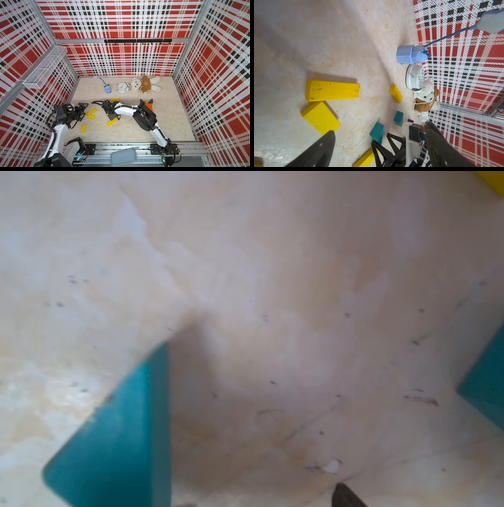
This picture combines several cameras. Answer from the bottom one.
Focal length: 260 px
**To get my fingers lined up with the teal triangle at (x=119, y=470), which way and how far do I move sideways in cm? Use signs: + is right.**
-3.0

